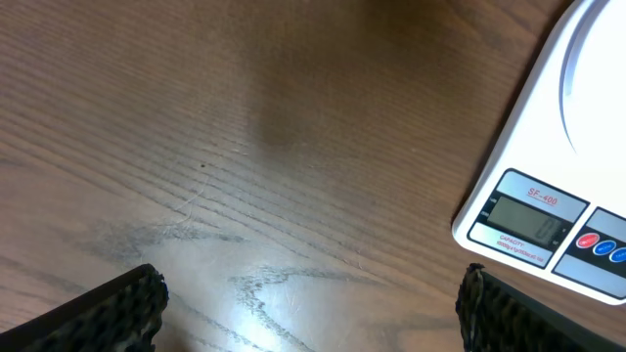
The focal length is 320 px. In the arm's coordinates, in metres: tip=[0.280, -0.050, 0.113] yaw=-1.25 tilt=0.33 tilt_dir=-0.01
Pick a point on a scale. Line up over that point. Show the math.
Scale: at (540, 220)
Spot straight below the gripper: (294, 200)
Error right in the picture ~ 0.165 m
Error up in the picture ~ -0.012 m
Picture right, in the arm's axes = (cos(yaw), sin(yaw)) = (cos(-1.25), sin(-1.25)) = (0.315, -0.949)
Picture up, in the arm's axes = (-sin(yaw), cos(yaw)) = (0.949, 0.315)
Move = error right * picture right + error up * picture up = 0.165 * (0.315, -0.949) + (-0.012) * (0.949, 0.315) = (0.041, -0.160) m
New position = tip + move = (0.280, -0.050) + (0.041, -0.160) = (0.321, -0.210) m
Distance to move = sqrt(0.041**2 + (-0.160)**2) = 0.165 m
Lined up before moving (within 0.02 m)? 0.165 >= 0.02, so no
